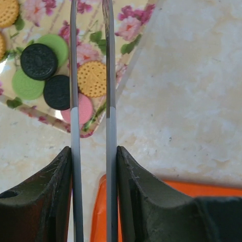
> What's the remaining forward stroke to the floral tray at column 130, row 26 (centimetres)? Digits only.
20.7
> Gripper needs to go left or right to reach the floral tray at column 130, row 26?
right
